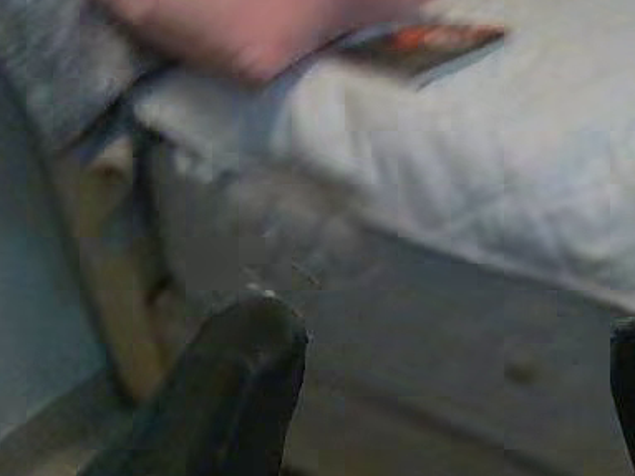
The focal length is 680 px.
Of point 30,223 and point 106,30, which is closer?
point 106,30

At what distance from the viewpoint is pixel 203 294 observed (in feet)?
2.97

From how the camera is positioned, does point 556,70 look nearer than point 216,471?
No

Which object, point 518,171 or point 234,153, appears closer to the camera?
point 518,171

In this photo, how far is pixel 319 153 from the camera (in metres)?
0.68

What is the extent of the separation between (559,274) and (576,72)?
26.5cm

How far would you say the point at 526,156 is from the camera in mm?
575

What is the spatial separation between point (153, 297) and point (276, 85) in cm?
38.8

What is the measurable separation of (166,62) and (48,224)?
1.056 feet

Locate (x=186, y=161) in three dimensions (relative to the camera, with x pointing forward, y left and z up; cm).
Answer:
(80.8, 14.9, 8.7)

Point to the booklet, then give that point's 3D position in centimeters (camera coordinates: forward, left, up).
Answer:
(425,43), at (81.4, -13.0, 23.3)

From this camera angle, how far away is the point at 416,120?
2.116 ft

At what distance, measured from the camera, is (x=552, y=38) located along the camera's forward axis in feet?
2.65

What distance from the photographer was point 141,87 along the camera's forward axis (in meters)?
0.85

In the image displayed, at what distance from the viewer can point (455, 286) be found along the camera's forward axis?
2.010 feet

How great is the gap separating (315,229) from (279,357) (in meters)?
0.63

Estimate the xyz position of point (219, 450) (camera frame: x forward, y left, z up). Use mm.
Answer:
(65, 9, -20)

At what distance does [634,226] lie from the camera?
496mm
